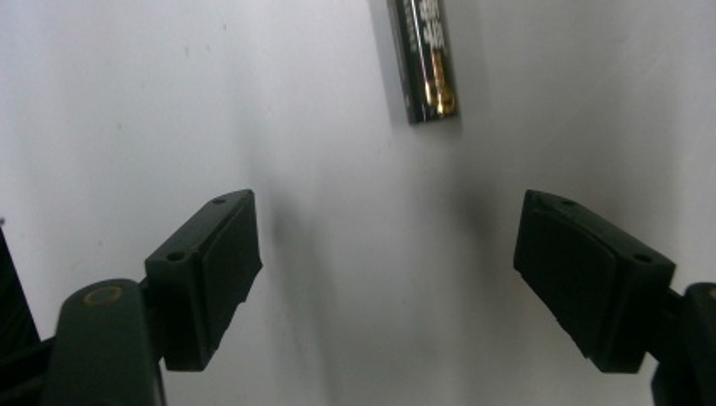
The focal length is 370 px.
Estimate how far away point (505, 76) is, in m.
0.11
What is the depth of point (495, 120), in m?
0.11
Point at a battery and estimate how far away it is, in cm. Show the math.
Pixel: (428, 65)
Edge pixels: (399, 62), (448, 55)
Size in pixels = sqrt((448 - 399)^2 + (62 - 55)^2) = 49 px
Real size ≈ 1.2 cm
Distance from the camera = focal length * real size / size in pixels = 370 * 1.2 / 49 = 9.1 cm
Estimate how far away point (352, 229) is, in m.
0.12
